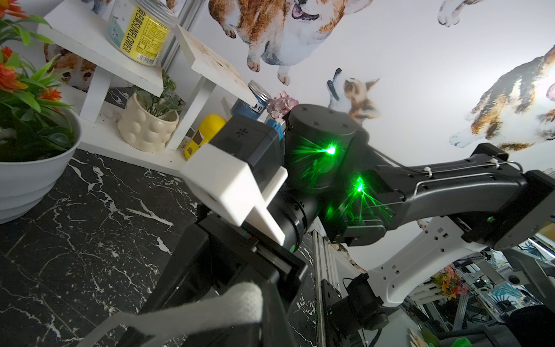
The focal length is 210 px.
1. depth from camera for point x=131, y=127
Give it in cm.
39.5 centimeters
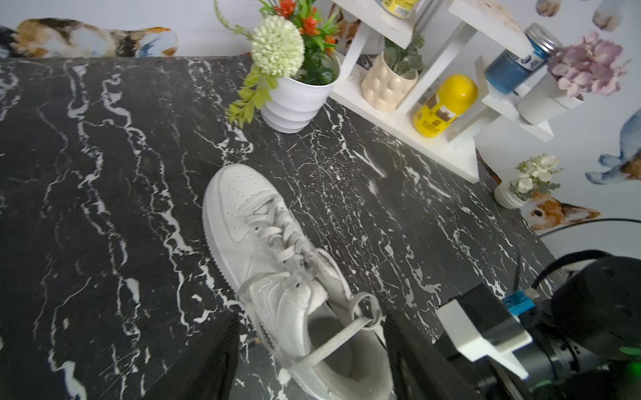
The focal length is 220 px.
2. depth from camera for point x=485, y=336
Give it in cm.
16.7 centimeters
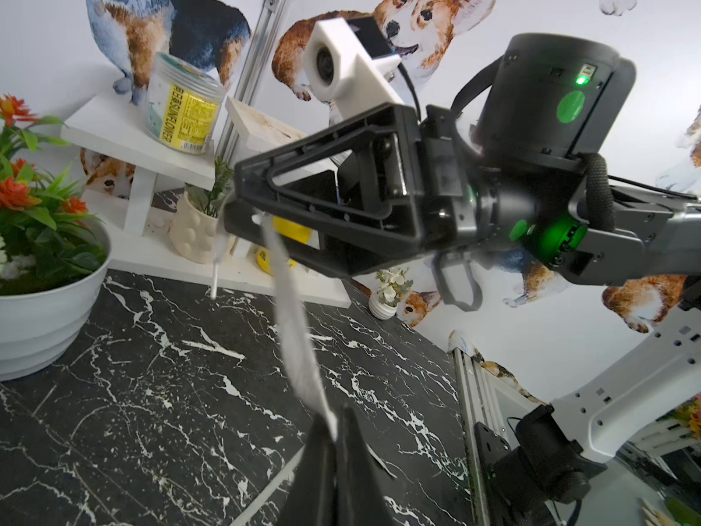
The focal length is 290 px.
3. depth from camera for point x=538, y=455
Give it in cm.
42.3 centimeters
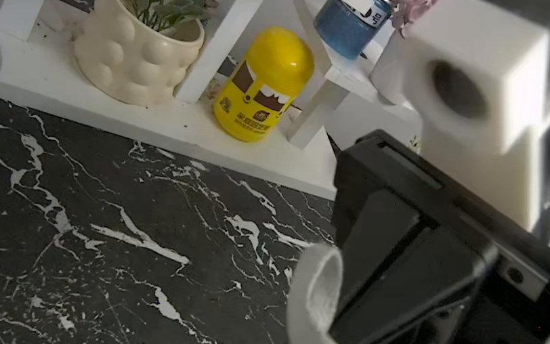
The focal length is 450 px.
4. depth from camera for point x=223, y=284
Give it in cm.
42.6 centimeters
